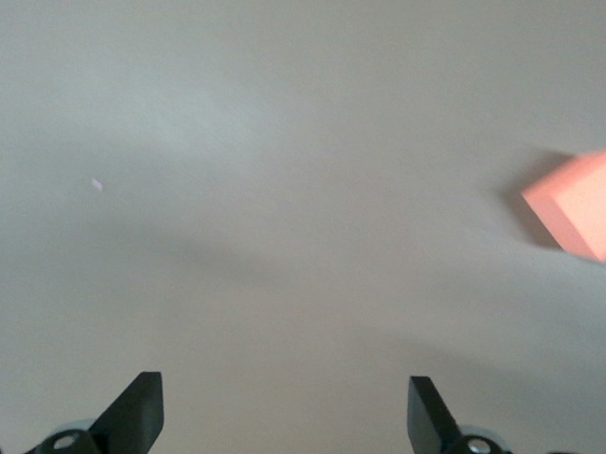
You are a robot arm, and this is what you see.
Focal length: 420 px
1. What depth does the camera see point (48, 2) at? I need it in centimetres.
42.3 centimetres
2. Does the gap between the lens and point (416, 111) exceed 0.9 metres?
No
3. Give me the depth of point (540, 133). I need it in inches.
14.3 inches
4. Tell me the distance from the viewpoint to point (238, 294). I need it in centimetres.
41.1 centimetres
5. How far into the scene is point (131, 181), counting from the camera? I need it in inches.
16.6 inches
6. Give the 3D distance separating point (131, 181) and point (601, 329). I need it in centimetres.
46.4 centimetres
